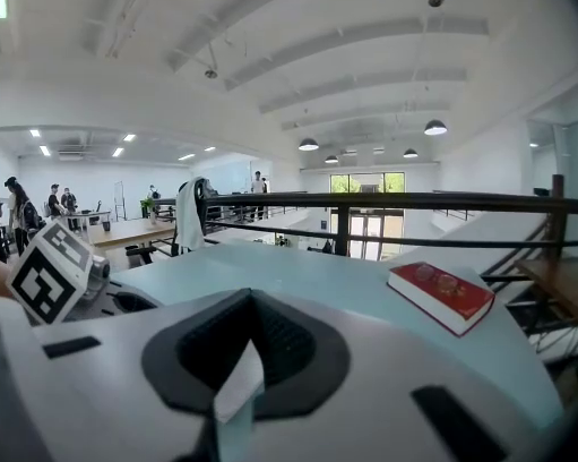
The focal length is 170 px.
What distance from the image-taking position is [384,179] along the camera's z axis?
227.72 inches

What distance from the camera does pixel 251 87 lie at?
320.8 centimetres

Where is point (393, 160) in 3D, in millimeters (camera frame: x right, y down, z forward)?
(3784, -2372, 5461)

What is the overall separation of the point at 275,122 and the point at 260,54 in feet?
8.98

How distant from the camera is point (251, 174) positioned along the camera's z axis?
204.06 inches

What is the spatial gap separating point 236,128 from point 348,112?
341.7 cm

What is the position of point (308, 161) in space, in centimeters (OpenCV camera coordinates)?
(80.0, -265.8, 630.2)

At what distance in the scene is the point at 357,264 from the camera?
0.69 metres

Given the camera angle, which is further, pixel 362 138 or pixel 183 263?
pixel 362 138

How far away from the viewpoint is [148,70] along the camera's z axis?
5.005 feet

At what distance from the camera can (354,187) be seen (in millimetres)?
6036

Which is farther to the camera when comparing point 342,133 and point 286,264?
point 342,133

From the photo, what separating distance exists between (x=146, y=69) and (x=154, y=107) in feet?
2.35

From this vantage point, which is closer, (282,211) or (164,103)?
(164,103)

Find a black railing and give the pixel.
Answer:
(378, 203)

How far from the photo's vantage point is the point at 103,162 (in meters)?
3.21

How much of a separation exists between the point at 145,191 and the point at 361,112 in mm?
7517

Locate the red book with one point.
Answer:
(442,294)

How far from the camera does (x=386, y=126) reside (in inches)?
193.75
